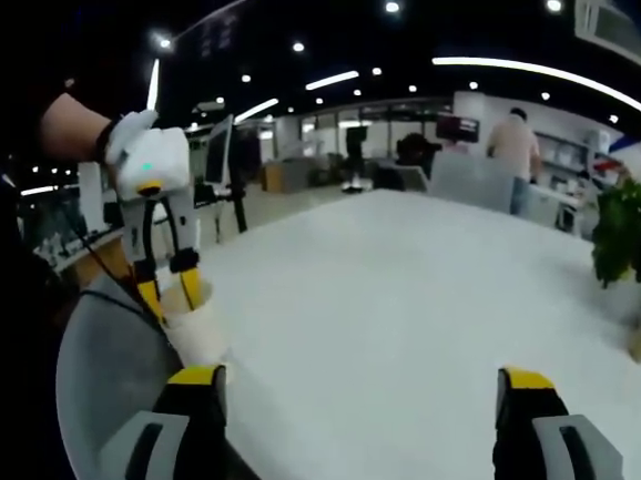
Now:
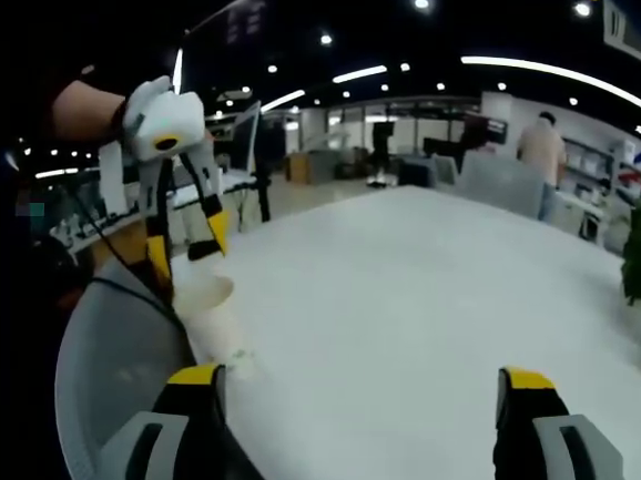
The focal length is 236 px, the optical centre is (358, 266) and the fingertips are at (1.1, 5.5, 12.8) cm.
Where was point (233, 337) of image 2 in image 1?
[217, 340]
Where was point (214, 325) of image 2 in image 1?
[199, 328]
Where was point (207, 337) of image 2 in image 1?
[193, 340]
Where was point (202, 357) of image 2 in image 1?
[190, 364]
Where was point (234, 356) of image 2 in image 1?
[222, 360]
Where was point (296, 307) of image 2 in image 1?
[275, 311]
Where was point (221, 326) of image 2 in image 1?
[205, 329]
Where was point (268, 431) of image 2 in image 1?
[258, 431]
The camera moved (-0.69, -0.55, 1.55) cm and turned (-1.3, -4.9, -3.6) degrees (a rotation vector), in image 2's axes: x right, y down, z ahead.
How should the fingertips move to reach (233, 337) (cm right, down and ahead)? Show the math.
In image 1: (217, 340)
Lens distortion: too large to triangulate
Depth ≈ 21.2 cm
Right of the camera ≈ -13.0 cm
Down from the camera ≈ 7.4 cm
Offset = (right, down, depth) − fingertips = (-13.0, 7.4, 21.2) − (1.1, 5.5, 12.8) = (-14.1, 1.9, 8.4) cm
Is that point where the fingertips would close? no
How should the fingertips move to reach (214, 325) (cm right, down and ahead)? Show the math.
In image 1: (199, 328)
Lens distortion: too large to triangulate
Depth ≈ 18.8 cm
Right of the camera ≈ -13.6 cm
Down from the camera ≈ 5.6 cm
Offset = (right, down, depth) − fingertips = (-13.6, 5.6, 18.8) − (1.1, 5.5, 12.8) = (-14.7, 0.1, 6.0) cm
Is that point where the fingertips would close? no
